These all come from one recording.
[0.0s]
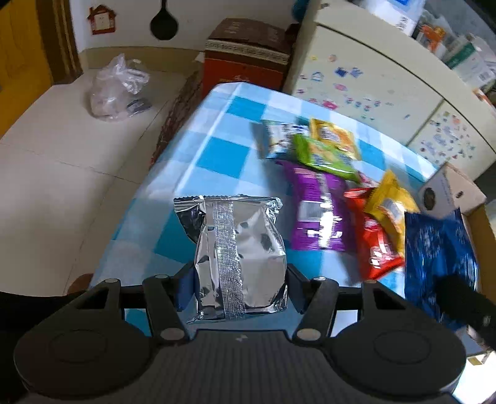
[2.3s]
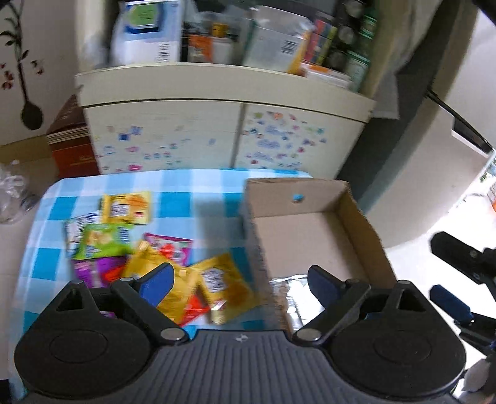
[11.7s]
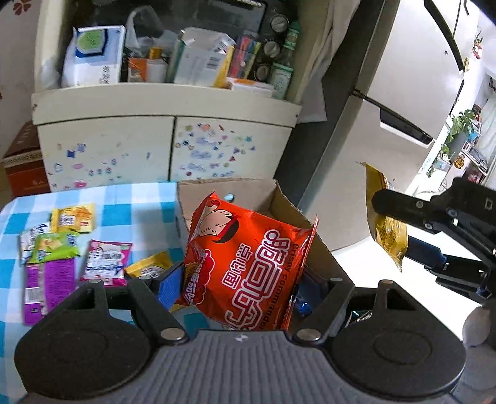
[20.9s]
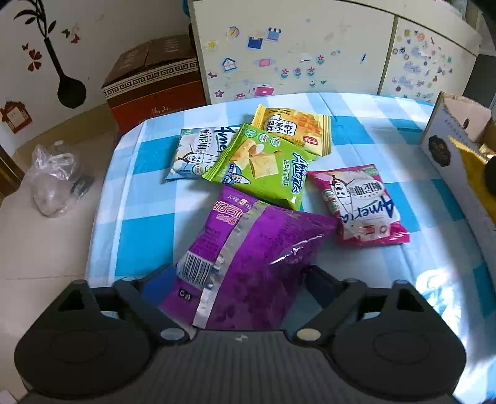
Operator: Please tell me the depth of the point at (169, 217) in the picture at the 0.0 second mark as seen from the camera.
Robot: The camera is 228 millimeters from the point at (169, 217) in the picture at the 0.0 second mark.
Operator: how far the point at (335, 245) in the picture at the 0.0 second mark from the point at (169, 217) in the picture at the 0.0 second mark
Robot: Looks like 175 millimeters.
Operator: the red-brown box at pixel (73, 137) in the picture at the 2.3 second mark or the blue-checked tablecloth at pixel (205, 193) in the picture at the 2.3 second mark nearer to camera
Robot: Closer: the blue-checked tablecloth
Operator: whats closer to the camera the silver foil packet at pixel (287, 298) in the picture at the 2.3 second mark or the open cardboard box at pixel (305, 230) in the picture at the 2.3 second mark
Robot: That would be the silver foil packet.
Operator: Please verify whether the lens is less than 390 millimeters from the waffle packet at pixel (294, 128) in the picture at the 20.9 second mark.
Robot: yep
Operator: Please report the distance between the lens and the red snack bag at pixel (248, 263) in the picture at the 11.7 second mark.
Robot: It's about 126 millimeters away.
